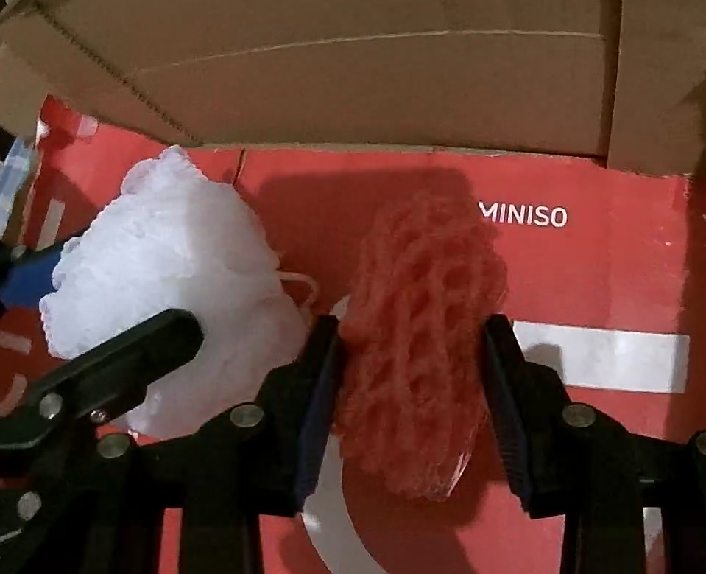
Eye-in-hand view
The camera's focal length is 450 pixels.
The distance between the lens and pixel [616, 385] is 5.3 in.
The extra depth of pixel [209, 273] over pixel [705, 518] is 3.3 in.
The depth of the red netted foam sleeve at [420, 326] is 4.3 in.
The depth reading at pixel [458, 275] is 4.6 in.
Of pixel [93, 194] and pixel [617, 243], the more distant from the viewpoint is pixel [93, 194].
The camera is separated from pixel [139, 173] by 5.6 in.
